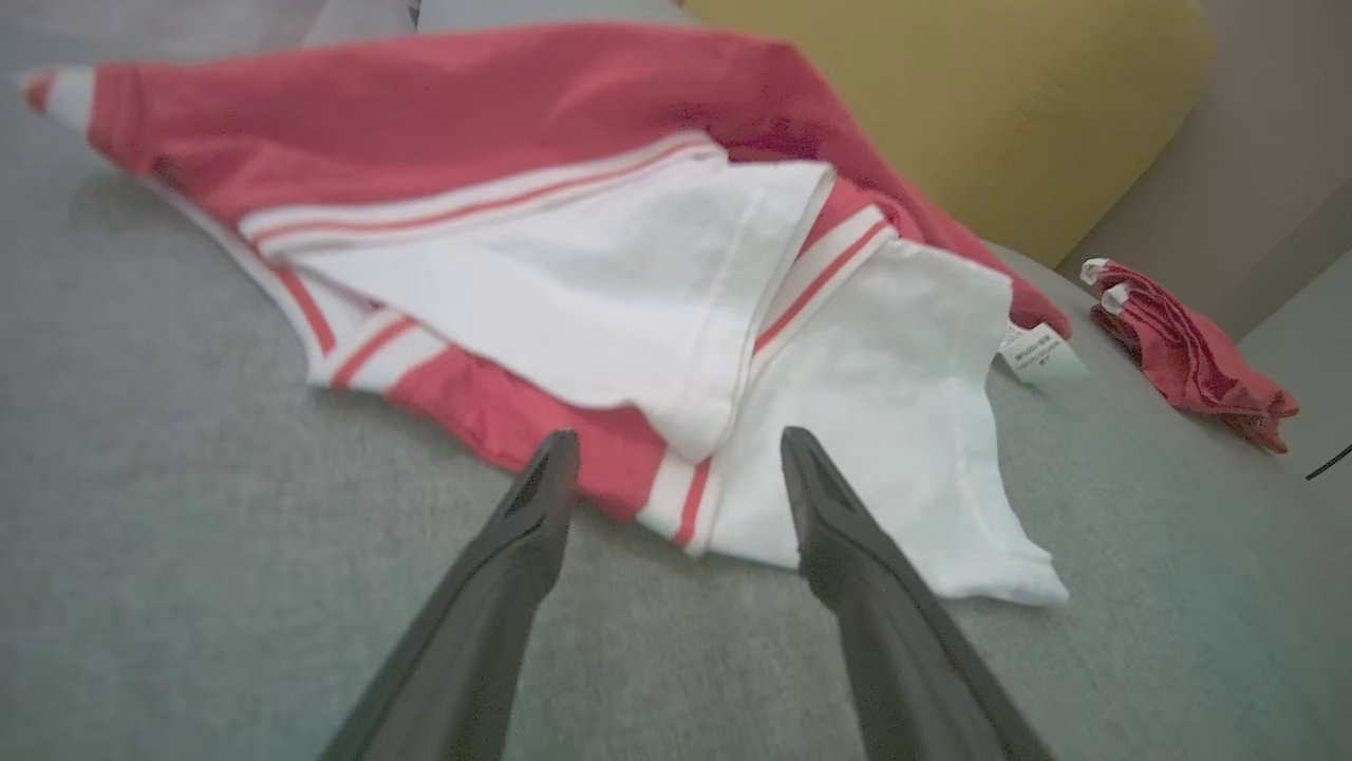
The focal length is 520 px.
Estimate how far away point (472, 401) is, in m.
0.122
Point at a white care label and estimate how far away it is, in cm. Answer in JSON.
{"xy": [1044, 363], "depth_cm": 23.8}
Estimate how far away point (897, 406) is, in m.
0.174
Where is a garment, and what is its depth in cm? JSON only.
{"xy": [1185, 352], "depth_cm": 33.7}
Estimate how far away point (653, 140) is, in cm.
19.0
